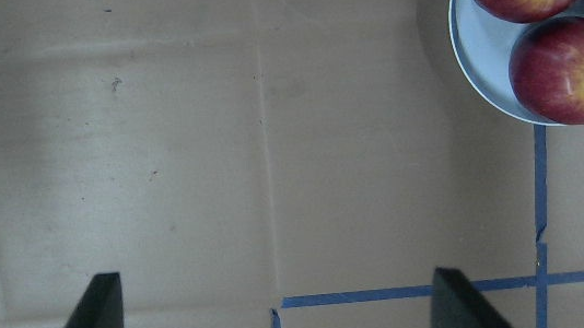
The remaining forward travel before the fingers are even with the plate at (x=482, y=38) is 26.0 cm.
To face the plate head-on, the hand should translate 18.4 cm right and 8.2 cm up.
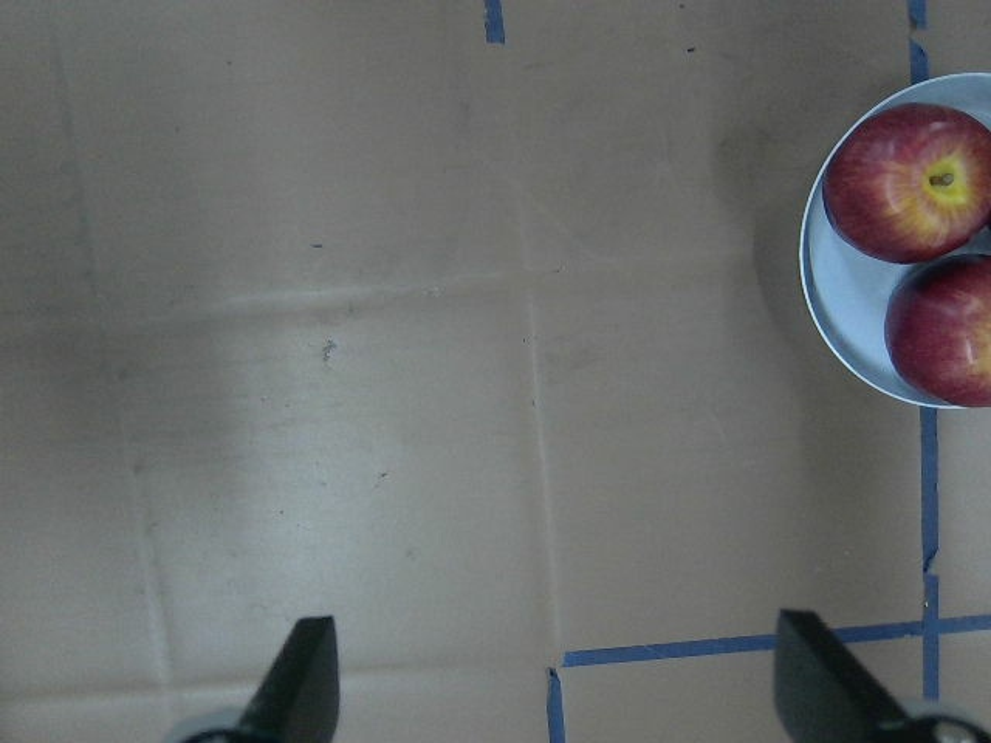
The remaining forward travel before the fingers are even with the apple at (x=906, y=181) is 19.5 cm.
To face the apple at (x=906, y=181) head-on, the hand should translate 17.9 cm right and 12.9 cm up.
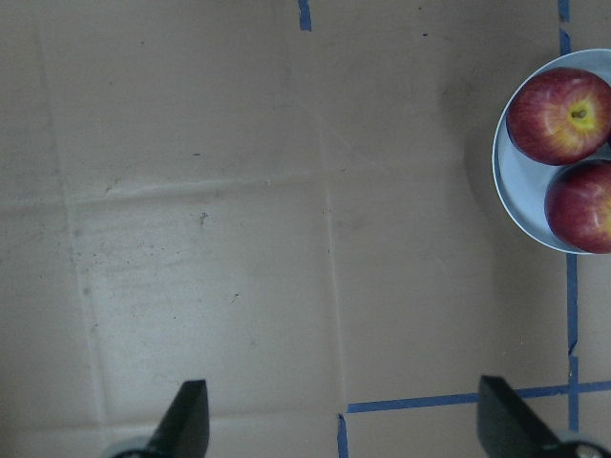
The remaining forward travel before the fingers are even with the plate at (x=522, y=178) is 26.2 cm.
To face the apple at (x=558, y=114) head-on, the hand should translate 18.1 cm right and 12.8 cm up.
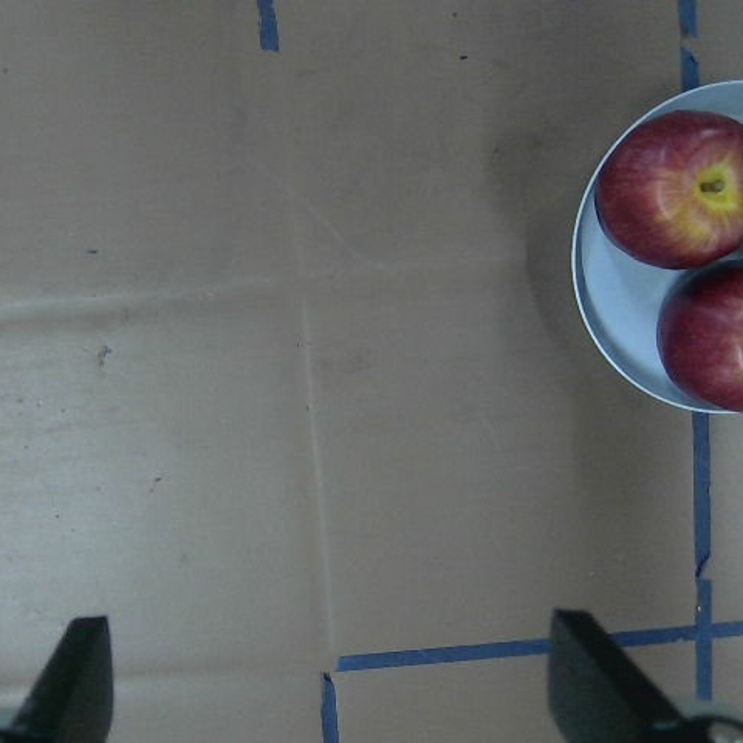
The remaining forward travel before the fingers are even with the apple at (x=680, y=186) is 19.8 cm.
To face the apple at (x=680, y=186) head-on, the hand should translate 18.1 cm right and 12.8 cm up.
